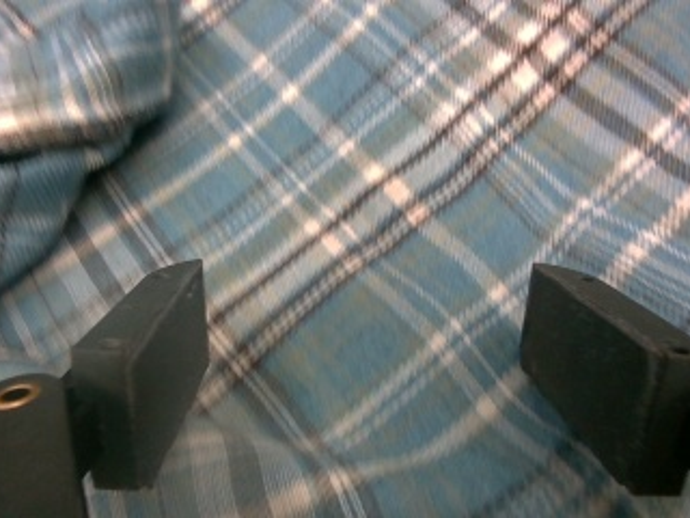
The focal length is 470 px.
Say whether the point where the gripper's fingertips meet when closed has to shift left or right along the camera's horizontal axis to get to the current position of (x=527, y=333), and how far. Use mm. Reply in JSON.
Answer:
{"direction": "right", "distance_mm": 32}

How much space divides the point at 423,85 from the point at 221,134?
0.063m

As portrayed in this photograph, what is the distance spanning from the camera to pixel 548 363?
3.36 inches

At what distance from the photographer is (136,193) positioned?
0.137m

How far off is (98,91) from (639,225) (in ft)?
0.465

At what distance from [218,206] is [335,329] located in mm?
50

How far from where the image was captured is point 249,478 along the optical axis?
100 mm

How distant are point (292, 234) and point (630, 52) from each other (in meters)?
0.109

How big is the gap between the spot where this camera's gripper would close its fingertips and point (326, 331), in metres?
0.019

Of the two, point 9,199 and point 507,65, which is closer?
point 9,199

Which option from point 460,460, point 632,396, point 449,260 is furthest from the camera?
point 449,260

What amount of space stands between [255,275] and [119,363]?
0.069 metres

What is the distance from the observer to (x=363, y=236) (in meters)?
0.129

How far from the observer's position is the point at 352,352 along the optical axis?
121 millimetres

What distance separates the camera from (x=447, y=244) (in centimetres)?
12.6

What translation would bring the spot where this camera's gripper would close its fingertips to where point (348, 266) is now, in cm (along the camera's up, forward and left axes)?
(0.4, 1.5, 0.3)

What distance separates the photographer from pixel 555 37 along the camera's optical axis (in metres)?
0.139

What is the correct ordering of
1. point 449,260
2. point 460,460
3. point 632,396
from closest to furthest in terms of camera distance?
point 632,396 < point 460,460 < point 449,260

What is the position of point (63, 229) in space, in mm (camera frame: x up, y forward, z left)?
(8, 132, 82)

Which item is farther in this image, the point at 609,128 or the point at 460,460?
the point at 609,128

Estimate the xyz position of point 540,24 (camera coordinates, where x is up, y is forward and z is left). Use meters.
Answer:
(0.069, 0.140, -0.057)

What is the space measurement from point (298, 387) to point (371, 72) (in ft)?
0.309

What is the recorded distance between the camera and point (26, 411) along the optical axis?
0.055 m

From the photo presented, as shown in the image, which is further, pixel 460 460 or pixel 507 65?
pixel 507 65

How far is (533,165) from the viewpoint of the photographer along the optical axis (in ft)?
0.431

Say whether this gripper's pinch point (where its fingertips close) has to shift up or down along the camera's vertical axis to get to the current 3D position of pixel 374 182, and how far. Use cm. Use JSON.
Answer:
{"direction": "up", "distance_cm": 2.8}

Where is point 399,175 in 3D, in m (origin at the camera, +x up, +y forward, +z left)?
(0.023, 0.132, -0.015)
